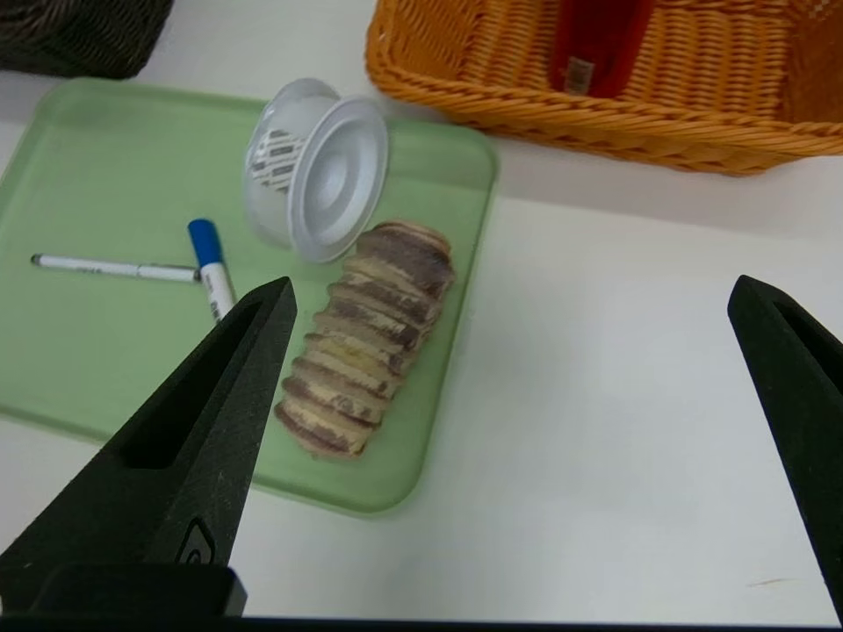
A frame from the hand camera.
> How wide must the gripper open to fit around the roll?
approx. 2.6 in
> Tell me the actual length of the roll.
approx. 6.0 in
